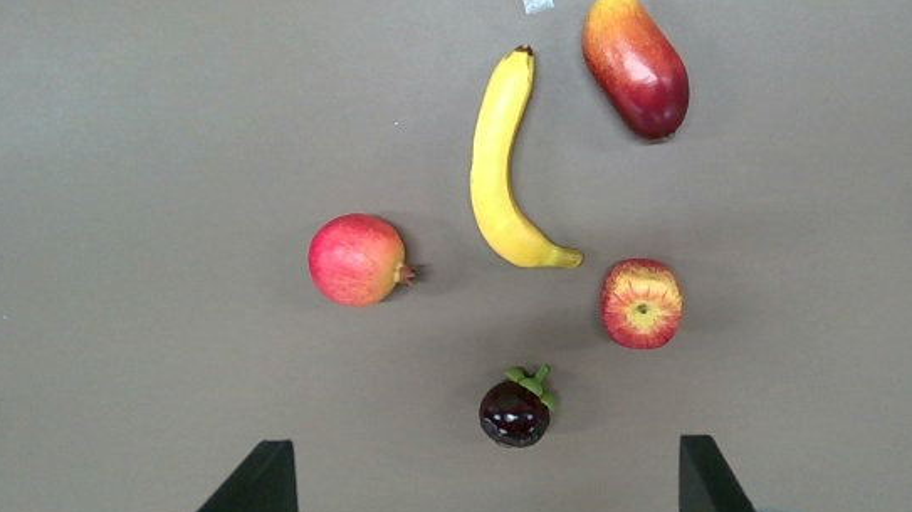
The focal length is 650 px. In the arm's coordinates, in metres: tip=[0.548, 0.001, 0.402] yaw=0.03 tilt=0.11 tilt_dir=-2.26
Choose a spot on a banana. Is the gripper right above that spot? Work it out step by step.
Banana: pixel (514, 237)
Going straight down, the gripper lands at: (553, 199)
Offset right in the picture ≈ -0.031 m
Offset up in the picture ≈ -0.025 m
Picture right, in the arm's axes = (cos(yaw), sin(yaw)) = (cos(0.03), sin(0.03)) = (1.000, 0.030)
Picture up, in the arm's axes = (-sin(yaw), cos(yaw)) = (-0.030, 1.000)
Move = offset right × picture right + offset up × picture up = -0.031 × (1.000, 0.030) + (-0.025) × (-0.030, 1.000) = (-0.030, -0.026) m
Target = tip + move = (0.548, 0.001) + (-0.030, -0.026) = (0.518, -0.025) m
Length of the move = √((-0.030)² + (-0.026)²) = 0.040 m
Lined up (within 0.02 m)? 0.040 ≥ 0.02, so no
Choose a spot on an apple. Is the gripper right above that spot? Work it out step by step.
Apple: pixel (640, 301)
Going straight down, the gripper lands at: (553, 199)
Offset right in the picture ≈ 0.070 m
Offset up in the picture ≈ -0.071 m
Picture right, in the arm's axes = (cos(yaw), sin(yaw)) = (cos(0.03), sin(0.03)) = (1.000, 0.030)
Picture up, in the arm's axes = (-sin(yaw), cos(yaw)) = (-0.030, 1.000)
Move = offset right × picture right + offset up × picture up = 0.070 × (1.000, 0.030) + (-0.071) × (-0.030, 1.000) = (0.072, -0.069) m
Target = tip + move = (0.548, 0.001) + (0.072, -0.069) = (0.620, -0.068) m
Length of the move = √(0.072² + (-0.069)²) = 0.100 m
Lined up (within 0.02 m)? 0.100 ≥ 0.02, so no
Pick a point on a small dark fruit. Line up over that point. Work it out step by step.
Small dark fruit: pixel (518, 405)
Going straight down, the gripper lands at: (553, 199)
Offset right in the picture ≈ -0.031 m
Offset up in the picture ≈ -0.166 m
Picture right, in the arm's axes = (cos(yaw), sin(yaw)) = (cos(0.03), sin(0.03)) = (1.000, 0.030)
Picture up, in the arm's axes = (-sin(yaw), cos(yaw)) = (-0.030, 1.000)
Move = offset right × picture right + offset up × picture up = -0.031 × (1.000, 0.030) + (-0.166) × (-0.030, 1.000) = (-0.026, -0.167) m
Target = tip + move = (0.548, 0.001) + (-0.026, -0.167) = (0.522, -0.166) m
Length of the move = √((-0.026)² + (-0.167)²) = 0.169 m
Already lined up (within 0.02 m)? 0.169 ≥ 0.02, so no
